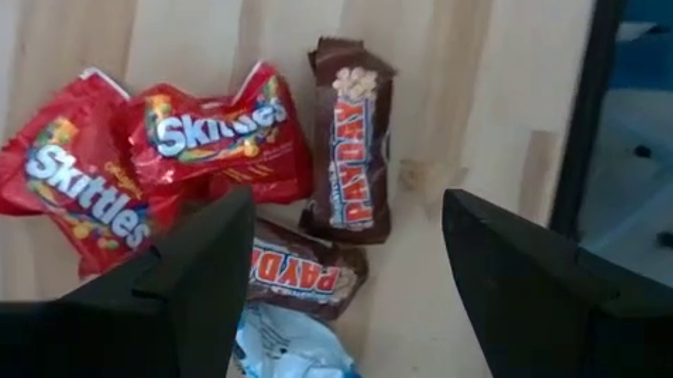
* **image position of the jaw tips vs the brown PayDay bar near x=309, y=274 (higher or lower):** higher
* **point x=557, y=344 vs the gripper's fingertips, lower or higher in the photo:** lower
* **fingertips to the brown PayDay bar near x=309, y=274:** 1.0 cm left, 7.6 cm down, 7.4 cm forward
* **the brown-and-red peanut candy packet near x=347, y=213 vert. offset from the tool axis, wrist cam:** 5.0 cm down
